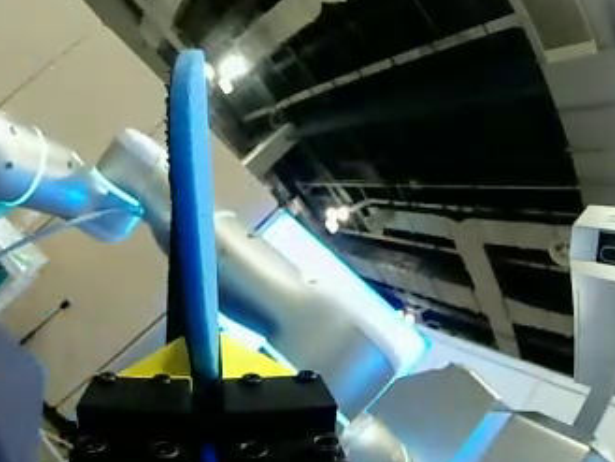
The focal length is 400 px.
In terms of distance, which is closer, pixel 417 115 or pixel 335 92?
pixel 417 115

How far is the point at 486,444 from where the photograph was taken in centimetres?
36.5

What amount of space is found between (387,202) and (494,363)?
5220 mm

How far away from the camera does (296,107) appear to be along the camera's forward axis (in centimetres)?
735.7

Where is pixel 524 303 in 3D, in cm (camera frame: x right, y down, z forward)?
(433.4, 150.4, 687.2)

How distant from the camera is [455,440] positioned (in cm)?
45.3

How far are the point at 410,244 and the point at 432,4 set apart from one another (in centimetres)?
476.8

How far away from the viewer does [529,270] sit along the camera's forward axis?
6388mm

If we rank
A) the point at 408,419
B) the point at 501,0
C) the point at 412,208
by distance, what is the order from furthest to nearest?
the point at 412,208, the point at 501,0, the point at 408,419

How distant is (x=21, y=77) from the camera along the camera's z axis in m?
1.694

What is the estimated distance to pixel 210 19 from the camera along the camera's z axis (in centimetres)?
665.1

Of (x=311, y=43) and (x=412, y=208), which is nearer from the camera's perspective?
(x=311, y=43)

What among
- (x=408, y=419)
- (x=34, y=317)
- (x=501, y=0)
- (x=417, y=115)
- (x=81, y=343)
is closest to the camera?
(x=408, y=419)

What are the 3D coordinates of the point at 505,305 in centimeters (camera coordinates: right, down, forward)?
(409.7, 157.7, 725.8)

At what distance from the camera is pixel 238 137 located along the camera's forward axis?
813.1 cm

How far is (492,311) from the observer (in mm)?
7598

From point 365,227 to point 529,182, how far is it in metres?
3.891

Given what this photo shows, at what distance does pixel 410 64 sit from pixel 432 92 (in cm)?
53.1

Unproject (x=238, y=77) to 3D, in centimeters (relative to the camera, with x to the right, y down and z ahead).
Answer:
(-129.9, -303.4, 733.6)

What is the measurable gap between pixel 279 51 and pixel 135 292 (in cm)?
581.3

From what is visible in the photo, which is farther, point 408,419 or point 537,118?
point 537,118

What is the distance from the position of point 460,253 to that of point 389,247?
171.3cm

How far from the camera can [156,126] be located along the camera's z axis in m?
2.035
